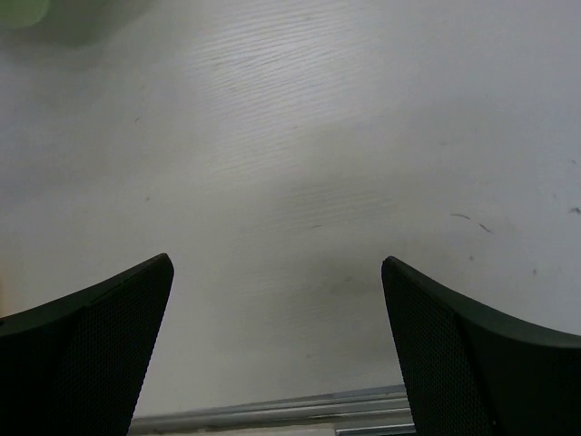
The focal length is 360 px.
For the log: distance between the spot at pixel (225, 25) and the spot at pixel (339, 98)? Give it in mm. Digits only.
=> 103
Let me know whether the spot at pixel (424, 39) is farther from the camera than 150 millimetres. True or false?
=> true
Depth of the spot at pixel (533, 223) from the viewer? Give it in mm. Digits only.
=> 276
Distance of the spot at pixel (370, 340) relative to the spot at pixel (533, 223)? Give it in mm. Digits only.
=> 161
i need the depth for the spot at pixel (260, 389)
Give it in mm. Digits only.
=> 329
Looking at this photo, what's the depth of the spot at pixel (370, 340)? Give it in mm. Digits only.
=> 309
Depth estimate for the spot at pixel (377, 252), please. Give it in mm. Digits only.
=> 293
